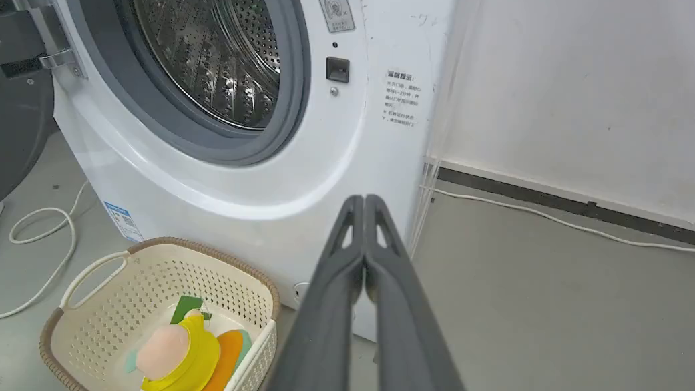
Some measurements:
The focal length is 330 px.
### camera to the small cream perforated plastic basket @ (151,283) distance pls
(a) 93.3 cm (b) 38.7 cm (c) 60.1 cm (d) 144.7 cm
(c) 60.1 cm

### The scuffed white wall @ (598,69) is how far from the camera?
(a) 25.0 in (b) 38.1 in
(a) 25.0 in

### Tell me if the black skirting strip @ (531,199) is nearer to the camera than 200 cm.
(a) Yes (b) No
(a) Yes

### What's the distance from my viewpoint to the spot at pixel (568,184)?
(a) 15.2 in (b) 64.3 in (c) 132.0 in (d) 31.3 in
(d) 31.3 in

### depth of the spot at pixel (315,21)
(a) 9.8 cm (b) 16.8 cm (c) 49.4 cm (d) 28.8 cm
(d) 28.8 cm

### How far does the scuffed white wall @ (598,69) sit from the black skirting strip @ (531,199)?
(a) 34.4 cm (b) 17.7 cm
(a) 34.4 cm

